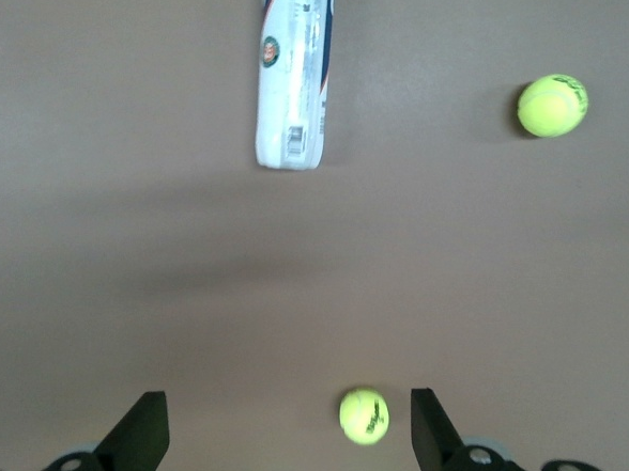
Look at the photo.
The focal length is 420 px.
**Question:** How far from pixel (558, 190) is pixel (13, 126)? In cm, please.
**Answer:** They're about 66.9 cm apart.

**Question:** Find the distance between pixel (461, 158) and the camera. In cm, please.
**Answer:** Roughly 50.5 cm.

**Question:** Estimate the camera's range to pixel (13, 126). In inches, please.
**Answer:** About 19.4 in from the camera.

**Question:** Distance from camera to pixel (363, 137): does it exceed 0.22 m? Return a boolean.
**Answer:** true

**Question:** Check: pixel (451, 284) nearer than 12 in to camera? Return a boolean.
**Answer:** false

